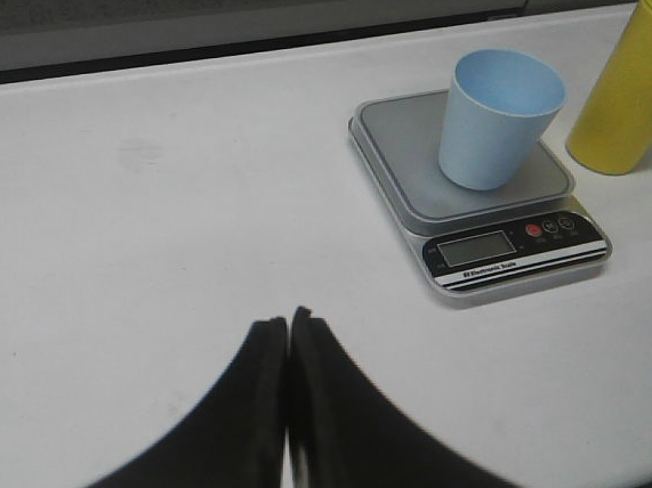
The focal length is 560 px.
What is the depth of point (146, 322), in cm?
39.1
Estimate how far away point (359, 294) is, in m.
0.411
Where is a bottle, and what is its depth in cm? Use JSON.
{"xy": [610, 138], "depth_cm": 47.8}
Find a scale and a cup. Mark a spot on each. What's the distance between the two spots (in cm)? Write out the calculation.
Scale: pixel (523, 232), depth ≈ 42.8 cm
Cup: pixel (506, 95), depth ≈ 42.1 cm
Difference in the image plane ≈ 10.4 cm
Depth difference = 42.8 − 42.1 = 0.7 cm
Distance = √(difference in the image plane² + depth difference²) = √(10.4² + 0.7²) = 10.4 cm
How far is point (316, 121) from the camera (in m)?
0.539
